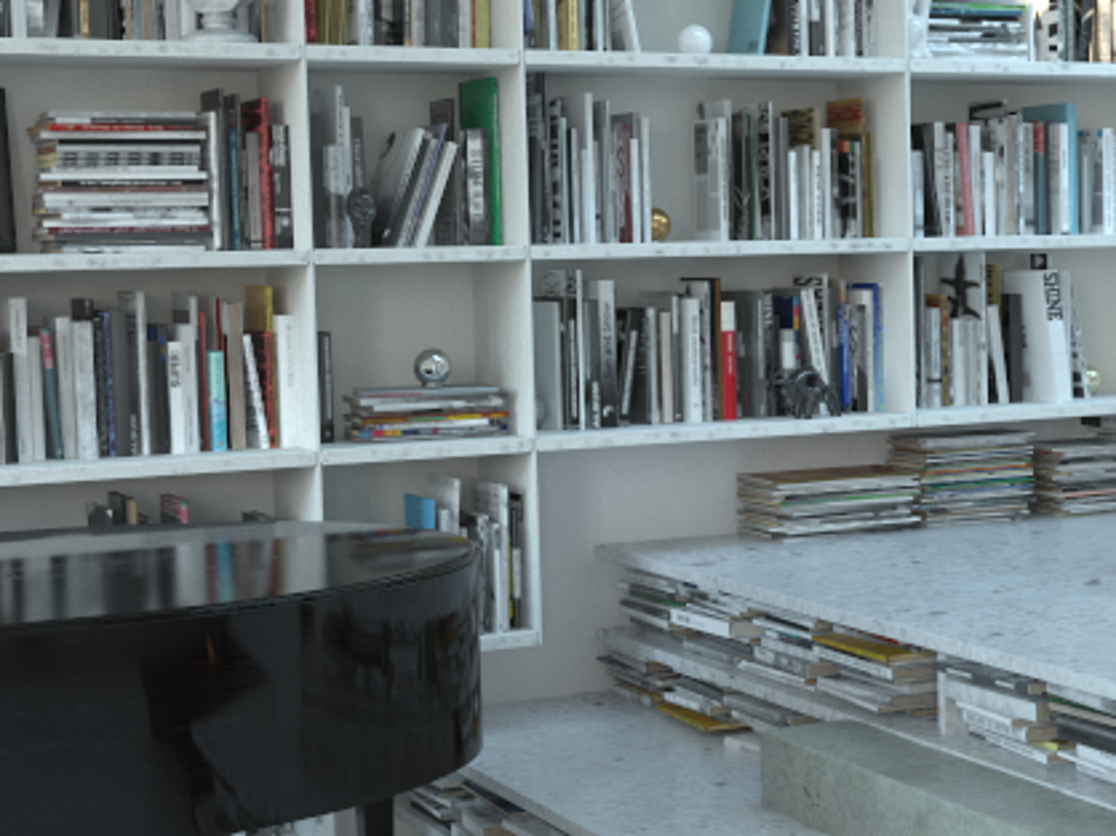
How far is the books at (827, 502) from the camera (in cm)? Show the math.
Endpoints: (739, 504), (916, 502)
True size ≈ 38.1 cm
Size in the image = sqrt((916 - 739)^2 + (504 - 502)^2) = 177 px
Focal length ≈ 2370 px
Distance = focal length * true size / size in the image = 2370 * 38.1 / 177 = 510.2 cm
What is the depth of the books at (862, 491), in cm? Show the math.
Endpoints: (736, 498), (918, 490)
True size ≈ 39.1 cm
Size in the image = sqrt((918 - 736)^2 + (498 - 490)^2) = 182 px
Distance = focal length * true size / size in the image = 2370 * 39.1 / 182 = 509.2 cm
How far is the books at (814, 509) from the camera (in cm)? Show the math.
Endpoints: (737, 508), (910, 507)
True size ≈ 37.2 cm
Size in the image = sqrt((910 - 737)^2 + (508 - 507)^2) = 173 px
Distance = focal length * true size / size in the image = 2370 * 37.2 / 173 = 509.6 cm
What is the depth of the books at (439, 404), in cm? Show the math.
Endpoints: (350, 403), (506, 401)
True size ≈ 30.0 cm
Size in the image = sqrt((506 - 350)^2 + (403 - 401)^2) = 156 px
Distance = focal length * true size / size in the image = 2370 * 30.0 / 156 = 455.8 cm
